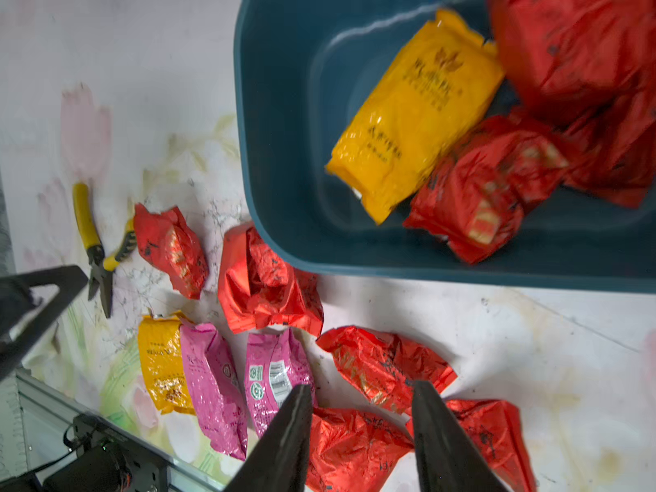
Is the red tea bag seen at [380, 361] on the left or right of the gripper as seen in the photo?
Right

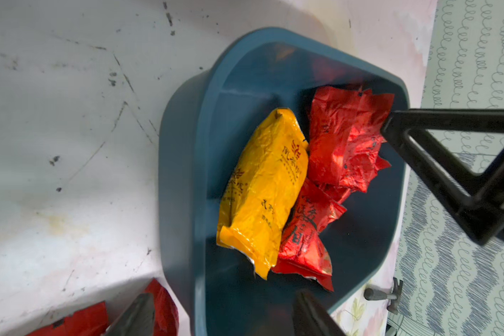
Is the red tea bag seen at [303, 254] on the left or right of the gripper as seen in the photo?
Right

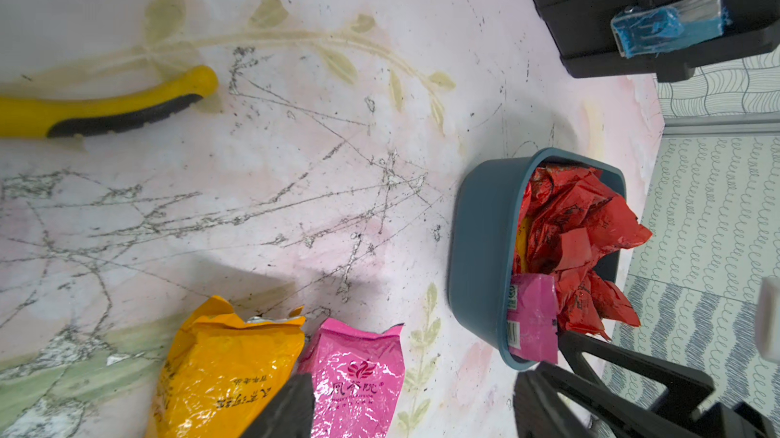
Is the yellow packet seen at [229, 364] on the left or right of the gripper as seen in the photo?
Left

